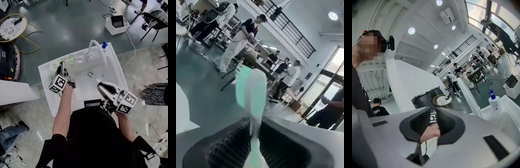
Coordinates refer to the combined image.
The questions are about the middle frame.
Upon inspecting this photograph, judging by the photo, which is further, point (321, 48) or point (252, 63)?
point (321, 48)

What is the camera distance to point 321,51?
634.6cm

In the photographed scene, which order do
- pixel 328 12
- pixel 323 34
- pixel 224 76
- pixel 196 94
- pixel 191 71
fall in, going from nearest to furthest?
pixel 196 94 → pixel 191 71 → pixel 224 76 → pixel 328 12 → pixel 323 34

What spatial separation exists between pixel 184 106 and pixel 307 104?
6.278 m

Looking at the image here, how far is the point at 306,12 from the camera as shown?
5.923m

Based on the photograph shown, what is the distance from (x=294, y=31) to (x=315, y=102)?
3971 millimetres

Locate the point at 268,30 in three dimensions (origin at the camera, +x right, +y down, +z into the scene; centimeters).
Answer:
(47.9, -280.2, 580.0)

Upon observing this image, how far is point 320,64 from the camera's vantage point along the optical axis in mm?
6058

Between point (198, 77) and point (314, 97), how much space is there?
548.5cm

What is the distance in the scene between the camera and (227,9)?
2527mm

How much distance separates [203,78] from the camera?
5.513 feet

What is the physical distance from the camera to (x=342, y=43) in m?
5.456

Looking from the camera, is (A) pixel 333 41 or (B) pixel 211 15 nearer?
(B) pixel 211 15

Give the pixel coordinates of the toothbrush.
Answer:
(253, 100)

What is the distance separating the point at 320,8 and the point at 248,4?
4.011 metres

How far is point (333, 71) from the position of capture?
5.475 m

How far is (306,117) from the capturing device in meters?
5.434

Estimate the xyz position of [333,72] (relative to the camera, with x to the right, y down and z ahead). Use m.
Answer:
(3.714, -0.484, 5.452)
